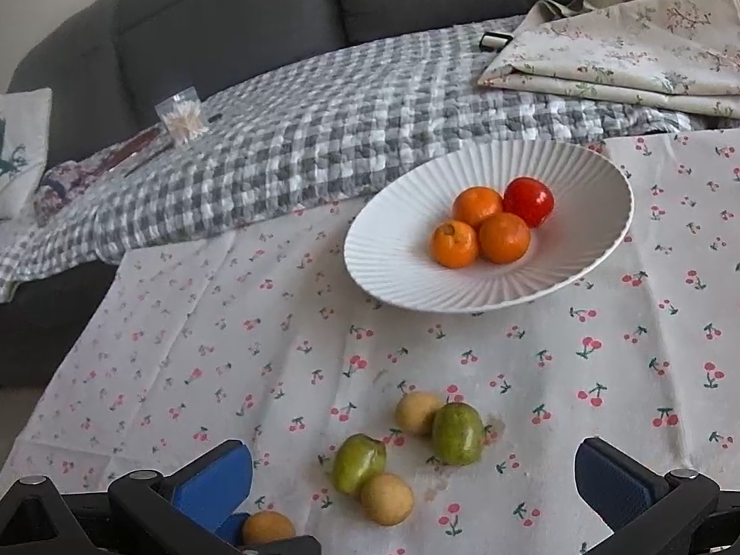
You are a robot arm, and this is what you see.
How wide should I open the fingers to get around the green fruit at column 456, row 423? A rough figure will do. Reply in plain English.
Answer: The green fruit at column 456, row 423 is approximately 3 centimeters in width.
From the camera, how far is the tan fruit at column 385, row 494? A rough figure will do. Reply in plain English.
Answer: From the lens, the tan fruit at column 385, row 494 is about 25 centimeters away.
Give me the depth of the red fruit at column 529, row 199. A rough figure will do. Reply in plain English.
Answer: The red fruit at column 529, row 199 is at a depth of 37 centimeters.
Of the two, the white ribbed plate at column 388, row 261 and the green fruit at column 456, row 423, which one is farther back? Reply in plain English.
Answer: Of the white ribbed plate at column 388, row 261 and the green fruit at column 456, row 423, the one with the larger depth is the white ribbed plate.
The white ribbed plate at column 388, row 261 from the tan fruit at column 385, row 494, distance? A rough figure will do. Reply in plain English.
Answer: A straight line from the white ribbed plate at column 388, row 261 to the tan fruit at column 385, row 494 would be 19 centimeters long.
